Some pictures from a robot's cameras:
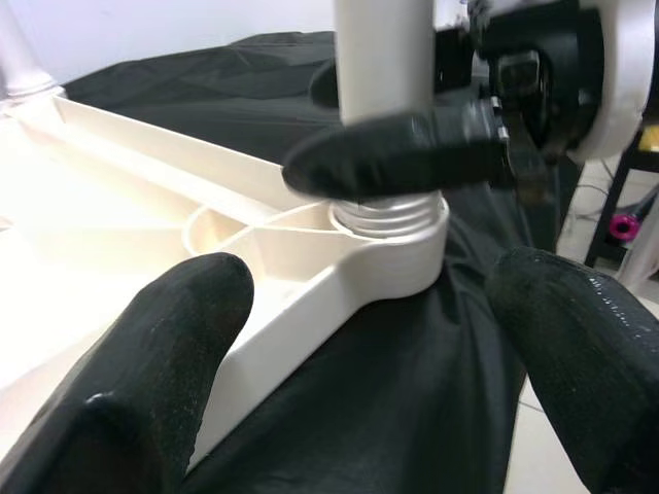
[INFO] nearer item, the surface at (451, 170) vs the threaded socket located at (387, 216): surface at (451, 170)
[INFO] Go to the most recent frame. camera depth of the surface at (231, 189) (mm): 265
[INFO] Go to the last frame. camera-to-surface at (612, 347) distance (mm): 62
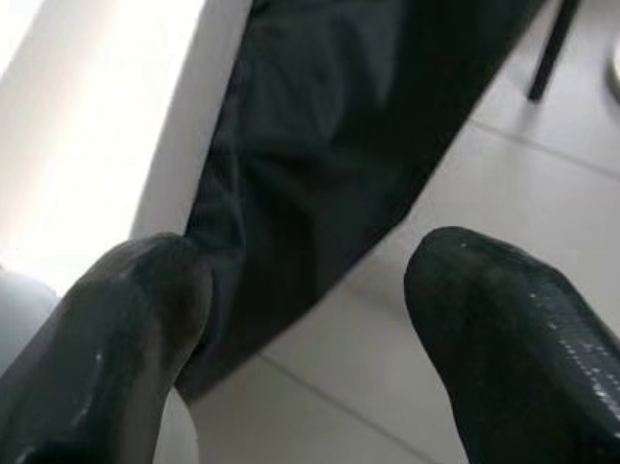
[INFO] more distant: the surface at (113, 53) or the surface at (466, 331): surface at (113, 53)
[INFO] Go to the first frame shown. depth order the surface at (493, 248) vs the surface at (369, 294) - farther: surface at (493, 248)
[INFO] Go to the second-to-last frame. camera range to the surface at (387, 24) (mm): 144
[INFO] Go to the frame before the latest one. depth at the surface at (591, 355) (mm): 65
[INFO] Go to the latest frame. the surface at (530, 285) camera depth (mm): 74
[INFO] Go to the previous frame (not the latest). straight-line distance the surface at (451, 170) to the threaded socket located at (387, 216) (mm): 54
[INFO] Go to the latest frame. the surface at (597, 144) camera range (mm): 909
